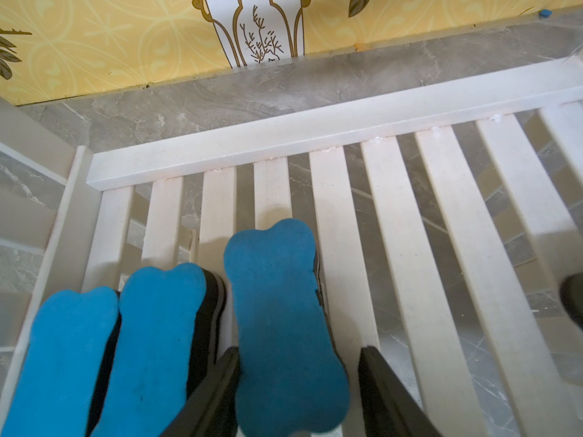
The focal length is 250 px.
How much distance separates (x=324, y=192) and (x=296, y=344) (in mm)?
72

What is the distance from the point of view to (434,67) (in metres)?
0.324

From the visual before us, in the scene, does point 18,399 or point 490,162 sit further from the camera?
point 490,162

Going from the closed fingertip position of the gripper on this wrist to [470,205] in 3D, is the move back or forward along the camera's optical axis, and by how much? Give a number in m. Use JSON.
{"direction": "forward", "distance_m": 0.021}

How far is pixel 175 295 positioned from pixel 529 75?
7.97 inches

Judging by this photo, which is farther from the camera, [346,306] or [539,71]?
[539,71]

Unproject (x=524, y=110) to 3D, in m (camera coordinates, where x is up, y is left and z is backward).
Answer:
(0.053, -0.123, -0.128)

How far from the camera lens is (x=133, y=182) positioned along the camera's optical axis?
0.487 ft

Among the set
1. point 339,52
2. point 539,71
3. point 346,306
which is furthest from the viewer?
point 339,52

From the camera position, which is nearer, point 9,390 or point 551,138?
point 9,390

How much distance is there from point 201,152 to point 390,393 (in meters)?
0.137

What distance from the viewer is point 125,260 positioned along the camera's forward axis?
5.41 inches

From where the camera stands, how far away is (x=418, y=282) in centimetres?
10.7

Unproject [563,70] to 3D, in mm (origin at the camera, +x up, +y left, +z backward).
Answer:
(73, -142, -126)

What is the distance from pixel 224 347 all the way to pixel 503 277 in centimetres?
12.2

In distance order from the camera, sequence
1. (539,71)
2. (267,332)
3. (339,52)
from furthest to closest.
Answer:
(339,52) → (539,71) → (267,332)

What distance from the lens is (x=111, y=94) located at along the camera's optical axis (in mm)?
405

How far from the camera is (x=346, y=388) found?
77 millimetres

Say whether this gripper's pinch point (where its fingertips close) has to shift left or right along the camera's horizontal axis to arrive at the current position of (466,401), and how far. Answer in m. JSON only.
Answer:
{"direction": "right", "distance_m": 0.062}

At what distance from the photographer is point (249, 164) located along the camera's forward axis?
146 mm

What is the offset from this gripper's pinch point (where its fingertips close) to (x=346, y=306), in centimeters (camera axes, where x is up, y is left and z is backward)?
(1.5, -2.2, -1.3)

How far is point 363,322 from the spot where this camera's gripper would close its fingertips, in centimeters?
3.1

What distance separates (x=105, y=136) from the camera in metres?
0.368

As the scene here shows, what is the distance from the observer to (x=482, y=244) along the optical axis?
108 millimetres

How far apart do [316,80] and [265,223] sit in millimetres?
291

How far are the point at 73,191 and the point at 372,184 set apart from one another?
0.163 metres

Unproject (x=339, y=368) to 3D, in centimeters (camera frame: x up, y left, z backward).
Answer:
(-4.6, -1.6, -8.0)
